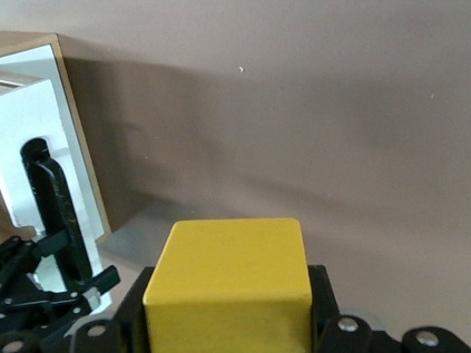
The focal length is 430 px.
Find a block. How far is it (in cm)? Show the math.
Location: (226, 290)
Edges: (143, 306), (312, 306)
Apparent size = 312 - 143 = 169 px
Actual size ≈ 5.1 cm
Distance from the camera = focal length × actual size / apparent size = 430 × 5.1 / 169 = 13.0 cm
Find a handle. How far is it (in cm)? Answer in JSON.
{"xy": [54, 206], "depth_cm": 45.2}
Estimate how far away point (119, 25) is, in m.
0.53
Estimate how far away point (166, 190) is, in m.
0.61
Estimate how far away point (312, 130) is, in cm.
44.1
